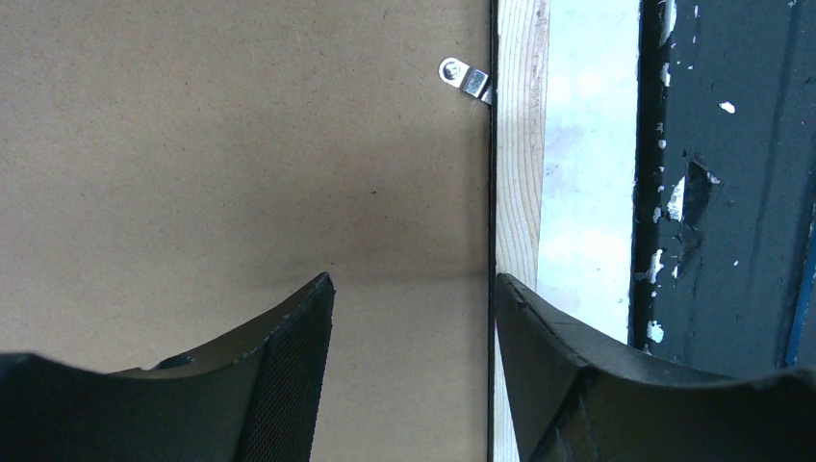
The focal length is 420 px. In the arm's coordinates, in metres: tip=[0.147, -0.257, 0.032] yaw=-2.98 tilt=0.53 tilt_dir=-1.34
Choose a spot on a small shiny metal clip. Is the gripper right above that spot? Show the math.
Small shiny metal clip: pixel (463, 76)
Spot straight below the gripper: (416, 263)
Gap right in the image ~ 0.016 m
Gap up in the image ~ 0.070 m
Image right, in the arm's axes = (cos(yaw), sin(yaw)) = (cos(-2.98), sin(-2.98)) = (-0.987, -0.161)
Image up, in the arm's axes = (-sin(yaw), cos(yaw)) = (0.161, -0.987)
Move = gap right * image right + gap up * image up = 0.016 * (-0.987, -0.161) + 0.070 * (0.161, -0.987) = (-0.005, -0.072) m
Target = tip + move = (0.147, -0.257) + (-0.005, -0.072) = (0.142, -0.329) m
Distance to move = sqrt((-0.005)**2 + (-0.072)**2) = 0.072 m
Lined up (within 0.02 m)? 0.072 >= 0.02, so no
